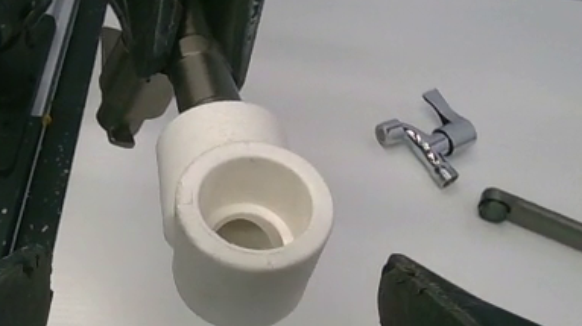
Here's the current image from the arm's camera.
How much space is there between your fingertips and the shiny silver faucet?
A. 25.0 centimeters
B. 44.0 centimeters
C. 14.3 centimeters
B.
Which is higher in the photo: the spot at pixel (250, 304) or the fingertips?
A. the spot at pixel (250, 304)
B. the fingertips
B.
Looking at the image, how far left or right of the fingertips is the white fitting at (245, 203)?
0.8 centimeters to the right
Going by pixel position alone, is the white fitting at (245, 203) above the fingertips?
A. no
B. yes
B.
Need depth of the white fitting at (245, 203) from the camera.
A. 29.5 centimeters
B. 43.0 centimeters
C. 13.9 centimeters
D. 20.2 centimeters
C.
